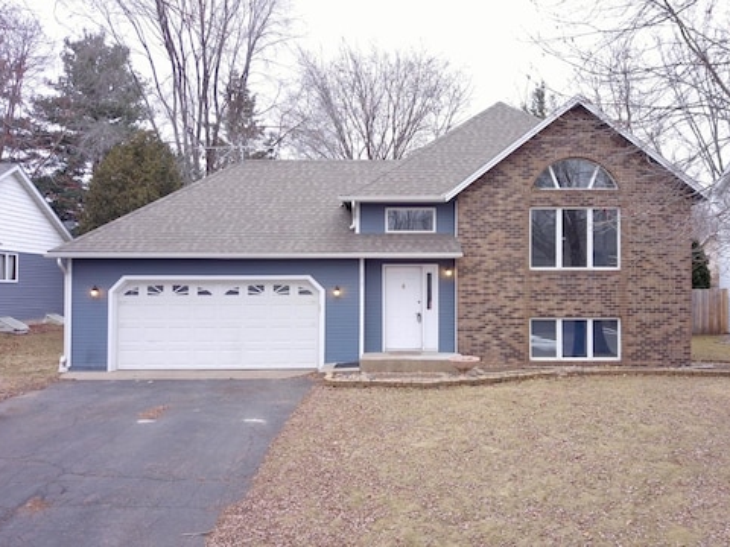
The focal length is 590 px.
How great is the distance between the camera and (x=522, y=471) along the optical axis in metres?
6.11

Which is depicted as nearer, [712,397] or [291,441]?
[291,441]

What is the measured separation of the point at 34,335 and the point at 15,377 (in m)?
9.07

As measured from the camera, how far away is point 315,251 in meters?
13.2

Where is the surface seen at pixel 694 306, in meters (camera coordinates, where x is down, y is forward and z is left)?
(1.17, 20.54, -11.76)

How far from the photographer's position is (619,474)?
5.88m

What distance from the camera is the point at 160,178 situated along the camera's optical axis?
22.5 metres

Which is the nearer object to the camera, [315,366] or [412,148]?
[315,366]

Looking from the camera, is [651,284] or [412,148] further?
[412,148]

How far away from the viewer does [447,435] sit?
7.55 m

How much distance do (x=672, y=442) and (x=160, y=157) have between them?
2050 centimetres

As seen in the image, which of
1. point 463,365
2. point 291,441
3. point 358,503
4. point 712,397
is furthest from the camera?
point 463,365

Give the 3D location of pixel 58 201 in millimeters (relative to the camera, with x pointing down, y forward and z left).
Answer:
(-3688, 31268, 15581)

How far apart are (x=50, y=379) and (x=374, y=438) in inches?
343

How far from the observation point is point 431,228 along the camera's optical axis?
13682mm

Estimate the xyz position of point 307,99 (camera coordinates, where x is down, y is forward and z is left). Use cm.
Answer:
(-844, 2896, 273)

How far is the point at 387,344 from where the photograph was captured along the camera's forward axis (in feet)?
44.4

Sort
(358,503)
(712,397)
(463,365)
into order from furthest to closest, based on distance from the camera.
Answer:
1. (463,365)
2. (712,397)
3. (358,503)

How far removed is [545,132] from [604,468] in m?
8.66

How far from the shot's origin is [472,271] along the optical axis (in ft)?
42.5

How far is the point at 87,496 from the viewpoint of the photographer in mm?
6021

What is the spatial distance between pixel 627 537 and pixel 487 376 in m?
6.73

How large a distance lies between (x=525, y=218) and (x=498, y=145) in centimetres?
320
